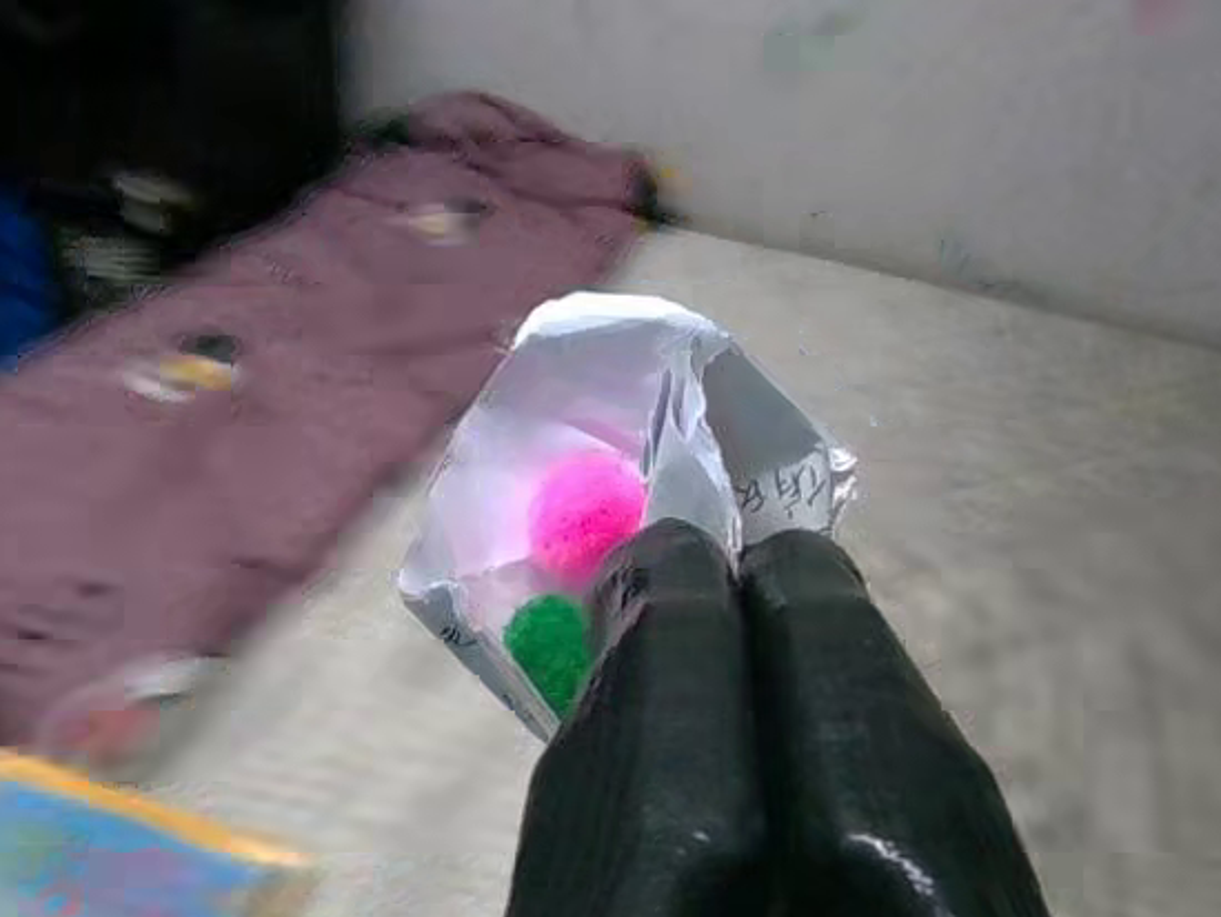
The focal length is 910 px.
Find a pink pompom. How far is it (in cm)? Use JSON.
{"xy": [591, 500], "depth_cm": 12.5}
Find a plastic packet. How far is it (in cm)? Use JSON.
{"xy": [636, 387], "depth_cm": 12.9}
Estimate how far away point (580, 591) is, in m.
0.123
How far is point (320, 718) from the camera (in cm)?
55.2
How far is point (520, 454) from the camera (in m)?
0.130
